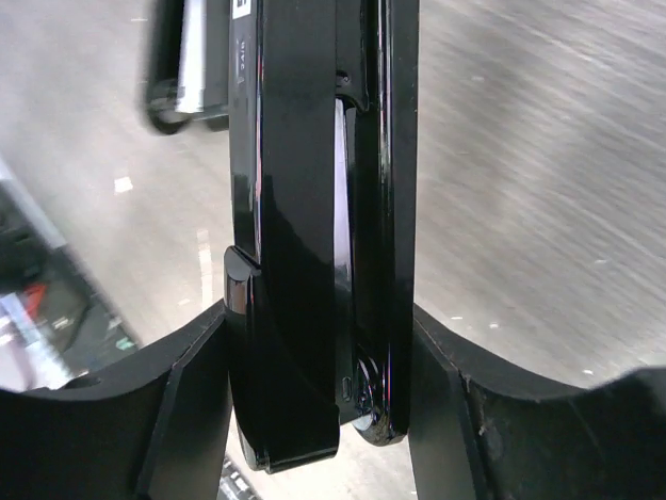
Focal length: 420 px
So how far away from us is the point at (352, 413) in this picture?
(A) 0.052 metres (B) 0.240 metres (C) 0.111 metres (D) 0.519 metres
(C) 0.111 metres
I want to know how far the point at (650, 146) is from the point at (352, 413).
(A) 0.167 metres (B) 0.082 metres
(A) 0.167 metres
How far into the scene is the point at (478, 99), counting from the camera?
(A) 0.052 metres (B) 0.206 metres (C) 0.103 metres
(B) 0.206 metres
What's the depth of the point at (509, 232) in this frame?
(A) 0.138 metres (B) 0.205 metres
(B) 0.205 metres
